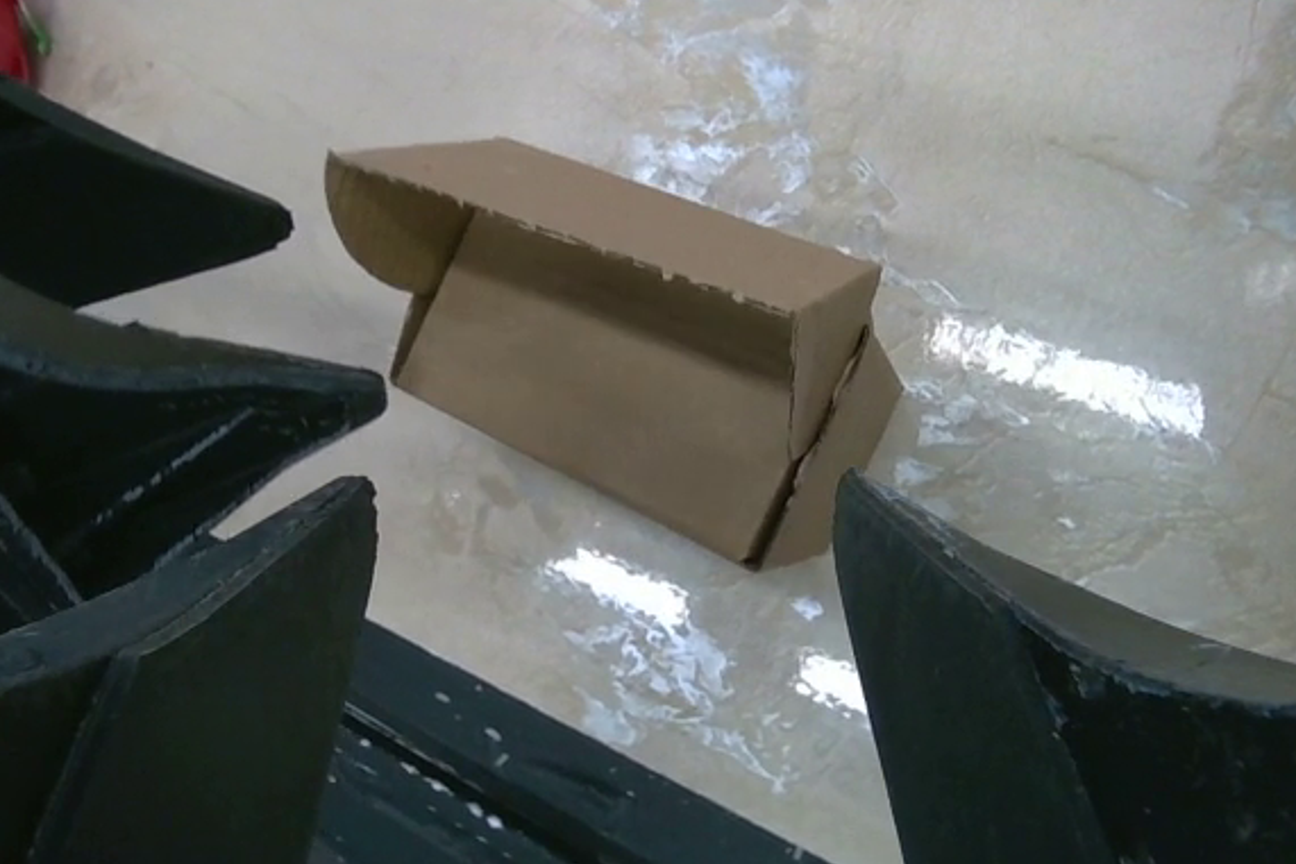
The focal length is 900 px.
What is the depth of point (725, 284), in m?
0.163
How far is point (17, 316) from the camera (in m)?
0.140
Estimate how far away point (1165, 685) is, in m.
0.063
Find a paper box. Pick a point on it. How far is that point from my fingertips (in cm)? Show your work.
Where the fingertips would meet: at (599, 495), depth ≈ 14.9 cm
Paper box: at (623, 343), depth ≈ 21.3 cm
Ahead = object depth − fingertip depth = 21.3 − 14.9 = 6.4 cm
Right of the fingertips ≈ 0.5 cm
Down from the fingertips ≈ -2.8 cm
Distance = √(ahead² + right² + down²) = √(6.4² + 0.5² + (-2.8)²) = 7.0 cm
